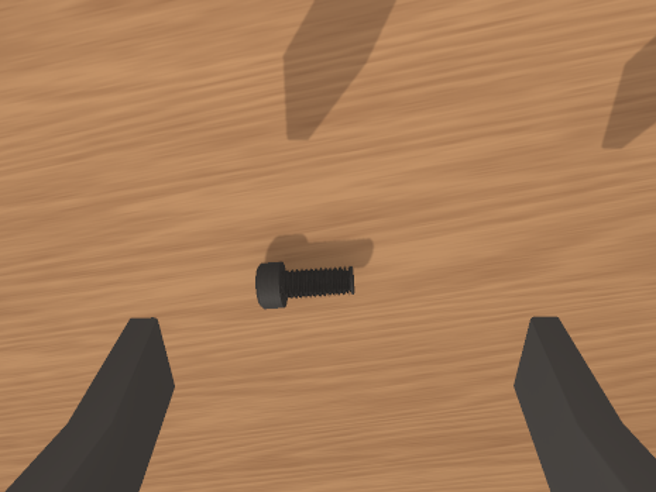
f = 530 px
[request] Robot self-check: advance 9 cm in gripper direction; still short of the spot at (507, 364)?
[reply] Nope.
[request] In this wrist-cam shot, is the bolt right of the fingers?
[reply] Nope.
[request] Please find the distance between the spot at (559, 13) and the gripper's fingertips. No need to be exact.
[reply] 10 cm.
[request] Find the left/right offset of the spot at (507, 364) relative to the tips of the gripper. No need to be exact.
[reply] 6 cm right.
